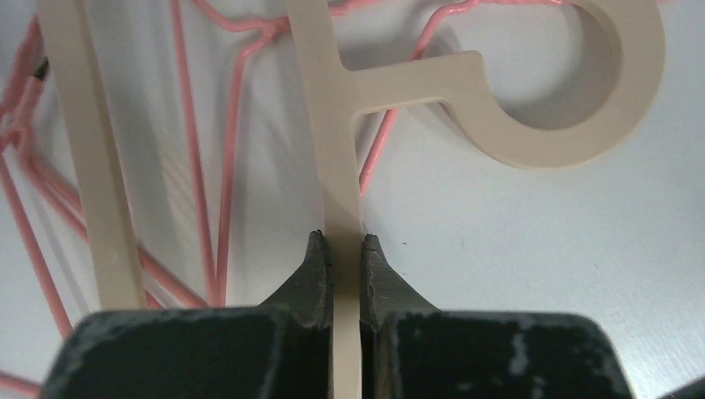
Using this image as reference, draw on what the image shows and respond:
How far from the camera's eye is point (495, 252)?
0.152 m

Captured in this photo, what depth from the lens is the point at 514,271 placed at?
152mm

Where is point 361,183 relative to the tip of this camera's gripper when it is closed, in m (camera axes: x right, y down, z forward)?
(0.005, -0.025, 0.003)

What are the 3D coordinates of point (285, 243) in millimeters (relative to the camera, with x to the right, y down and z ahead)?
(-31, 19, 159)

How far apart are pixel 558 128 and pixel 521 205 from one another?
35 millimetres

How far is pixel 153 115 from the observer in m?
0.160

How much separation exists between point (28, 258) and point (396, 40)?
201 millimetres

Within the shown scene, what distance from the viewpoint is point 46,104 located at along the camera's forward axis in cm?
16.2

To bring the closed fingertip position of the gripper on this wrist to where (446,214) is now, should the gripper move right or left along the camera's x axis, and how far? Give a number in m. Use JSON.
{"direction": "right", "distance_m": 0.041}

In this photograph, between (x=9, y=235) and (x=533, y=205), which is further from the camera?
(x=9, y=235)

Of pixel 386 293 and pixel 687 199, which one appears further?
pixel 687 199

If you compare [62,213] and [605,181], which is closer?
[605,181]

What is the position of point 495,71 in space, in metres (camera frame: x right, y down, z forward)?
(0.058, -0.053, 0.146)

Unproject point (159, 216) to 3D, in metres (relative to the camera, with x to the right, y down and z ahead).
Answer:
(-0.090, 0.007, 0.164)

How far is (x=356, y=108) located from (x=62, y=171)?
14.2cm

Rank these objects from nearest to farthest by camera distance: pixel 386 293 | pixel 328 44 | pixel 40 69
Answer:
pixel 386 293 → pixel 328 44 → pixel 40 69

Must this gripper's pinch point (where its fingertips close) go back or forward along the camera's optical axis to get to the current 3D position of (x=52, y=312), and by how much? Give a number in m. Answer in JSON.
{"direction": "forward", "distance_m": 0.023}

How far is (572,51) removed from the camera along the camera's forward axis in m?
0.143

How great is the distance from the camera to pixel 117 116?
0.162 metres

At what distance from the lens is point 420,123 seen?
151 mm

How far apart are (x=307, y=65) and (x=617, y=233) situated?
5.67 inches

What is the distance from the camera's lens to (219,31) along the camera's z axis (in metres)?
0.154

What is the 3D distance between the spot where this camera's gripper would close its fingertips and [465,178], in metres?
0.056

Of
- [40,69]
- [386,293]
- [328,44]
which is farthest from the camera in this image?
[40,69]

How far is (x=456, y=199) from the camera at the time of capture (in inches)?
5.99

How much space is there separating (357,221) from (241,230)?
58 millimetres

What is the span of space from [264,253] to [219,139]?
5.5cm
